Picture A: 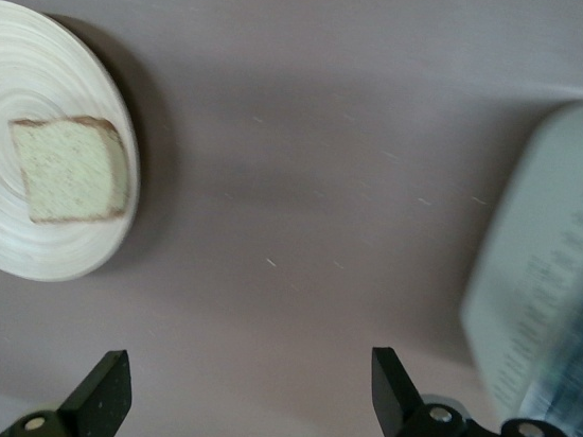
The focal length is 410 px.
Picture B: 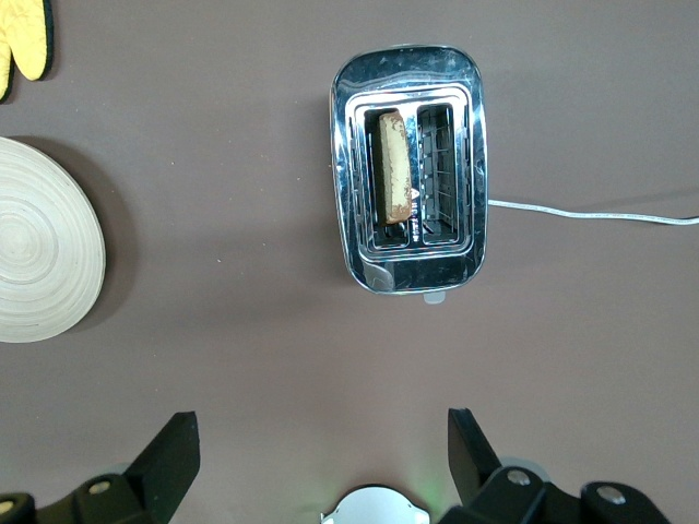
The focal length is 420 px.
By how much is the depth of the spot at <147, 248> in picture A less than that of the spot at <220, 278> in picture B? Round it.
16 cm
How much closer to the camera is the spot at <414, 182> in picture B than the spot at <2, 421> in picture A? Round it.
21 cm
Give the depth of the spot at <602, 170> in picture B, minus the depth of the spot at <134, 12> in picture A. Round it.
20 cm
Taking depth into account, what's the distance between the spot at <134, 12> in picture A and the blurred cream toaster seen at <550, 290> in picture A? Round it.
Around 42 cm
